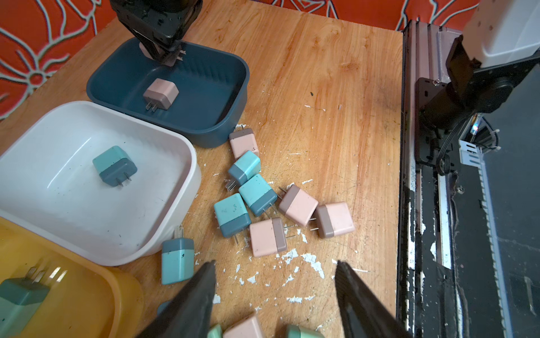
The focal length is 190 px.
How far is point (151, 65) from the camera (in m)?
0.390
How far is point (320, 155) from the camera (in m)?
0.331
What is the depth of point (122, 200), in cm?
28.9
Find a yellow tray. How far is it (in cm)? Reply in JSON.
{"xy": [92, 305], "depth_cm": 23.5}
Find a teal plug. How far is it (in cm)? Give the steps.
Location: (179, 248)
Edge pixels: (162, 255), (194, 256)
Size in pixels = √((194 − 162)² + (256 − 255)²) = 32 px
Physical size ≈ 3.7 cm
Distance from the camera = focal length × physical size / size in pixels = 190 × 3.7 / 32 = 22.0 cm
